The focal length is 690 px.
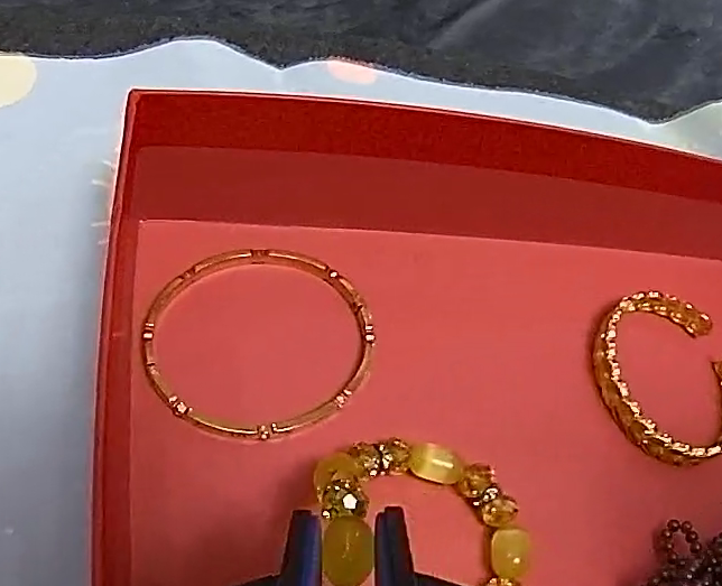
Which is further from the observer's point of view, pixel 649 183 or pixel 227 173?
pixel 649 183

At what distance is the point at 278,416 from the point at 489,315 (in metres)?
0.07

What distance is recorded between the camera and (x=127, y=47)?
0.65 metres

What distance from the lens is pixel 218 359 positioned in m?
0.17

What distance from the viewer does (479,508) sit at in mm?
164

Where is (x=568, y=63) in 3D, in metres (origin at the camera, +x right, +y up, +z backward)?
(0.240, 0.269, -0.745)

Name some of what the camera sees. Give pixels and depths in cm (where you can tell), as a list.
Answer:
- yellow bead bracelet (420, 541)
- red tray (457, 149): 18.6 cm

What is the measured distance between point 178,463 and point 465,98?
17.7 cm

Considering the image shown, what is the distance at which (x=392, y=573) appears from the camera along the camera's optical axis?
0.10 m

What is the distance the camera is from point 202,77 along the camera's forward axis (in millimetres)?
227

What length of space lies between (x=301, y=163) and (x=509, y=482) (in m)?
0.10

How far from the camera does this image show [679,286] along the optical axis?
230mm

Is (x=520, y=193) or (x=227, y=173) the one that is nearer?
(x=227, y=173)

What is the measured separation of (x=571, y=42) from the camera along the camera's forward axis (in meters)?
0.72

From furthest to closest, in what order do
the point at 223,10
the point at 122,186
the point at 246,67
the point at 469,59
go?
the point at 469,59 > the point at 223,10 > the point at 246,67 > the point at 122,186

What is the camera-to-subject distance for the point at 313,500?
15.8 cm

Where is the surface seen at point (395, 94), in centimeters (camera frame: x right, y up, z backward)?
(1.3, 7.4, -24.8)
